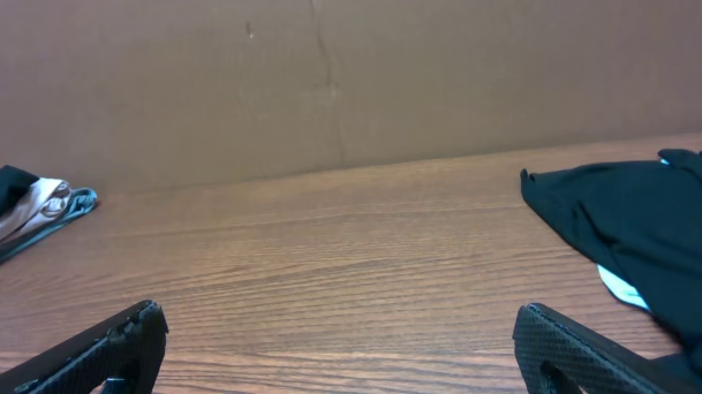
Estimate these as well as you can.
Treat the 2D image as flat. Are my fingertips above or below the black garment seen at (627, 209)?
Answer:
below
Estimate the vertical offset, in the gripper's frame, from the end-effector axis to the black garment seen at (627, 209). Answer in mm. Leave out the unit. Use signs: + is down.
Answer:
+107
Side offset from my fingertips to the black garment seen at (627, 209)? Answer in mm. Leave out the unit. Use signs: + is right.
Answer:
+290
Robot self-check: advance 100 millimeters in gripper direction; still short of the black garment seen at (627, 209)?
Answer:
yes
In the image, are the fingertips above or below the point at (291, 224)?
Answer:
below
